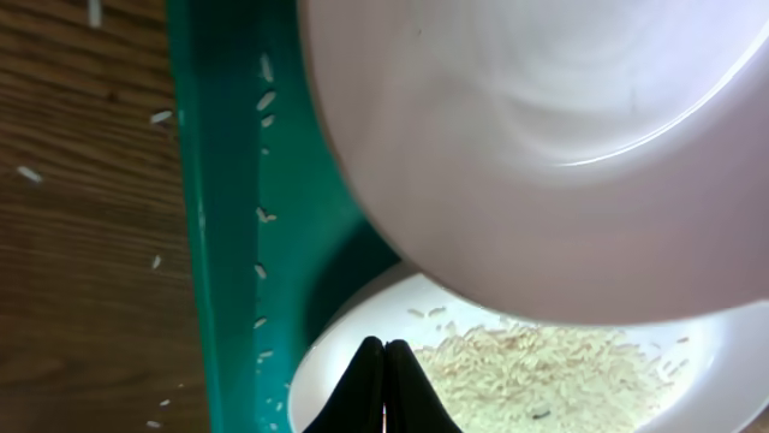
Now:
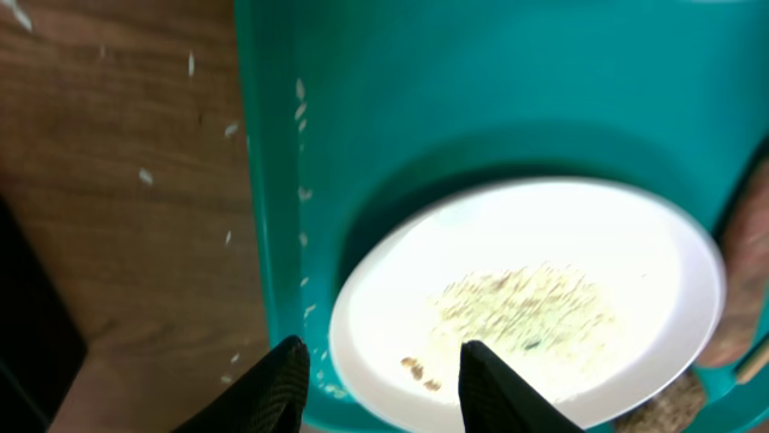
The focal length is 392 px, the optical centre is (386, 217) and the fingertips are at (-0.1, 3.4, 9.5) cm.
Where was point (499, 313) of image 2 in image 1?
[506, 376]
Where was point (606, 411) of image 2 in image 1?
out of view
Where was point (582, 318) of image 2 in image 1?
[604, 384]
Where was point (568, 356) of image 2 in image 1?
[579, 425]
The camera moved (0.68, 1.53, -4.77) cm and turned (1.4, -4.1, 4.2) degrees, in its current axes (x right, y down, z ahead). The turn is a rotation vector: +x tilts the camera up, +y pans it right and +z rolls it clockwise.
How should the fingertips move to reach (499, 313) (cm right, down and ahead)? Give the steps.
Match in image 1: (506, 376)
Lens distortion: small
Corrected for the turn = (506, 376) rotated by (-1.4, 4.1, -4.2) degrees = (551, 381)
Shift in y = 381 - 313 = 68 px
Pixels from centre = 381 - 217 = 164 px
Depth = (focal length * move down - pixels from centre * move ahead) / shift = (392 * 1.53 - 164 * (-4.77)) / 68 = (599.76 - (-782.28)) / 68 = 1382.04 / 68 = 20.3 cm
Right of the camera = (x - centre x) * depth / focal length = (499 - 386) * 20.3 / 392 = 5.9 cm
Down from the camera = (y - centre y) * depth / focal length = (313 - 217) * 20.3 / 392 = 5.0 cm
From the fingertips = (right, down, depth) - fingertips = (5.9, 5.0, 20.3) - (-0.1, 3.4, 9.5) = (6.0, 1.6, 10.8) cm
If I closed now, would that point be between the fingertips? no
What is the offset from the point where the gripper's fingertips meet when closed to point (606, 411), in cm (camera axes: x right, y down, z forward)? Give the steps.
Match in image 1: out of view, so can't triangulate
Estimated depth: about 23.2 cm
Right of the camera: about 13.2 cm
Down from the camera: about 11.7 cm
From the fingertips = (right, down, depth) - fingertips = (13.2, 11.7, 23.2) - (-0.1, 3.4, 9.5) = (13.3, 8.3, 13.7) cm
If I closed now, would that point be between the fingertips? no
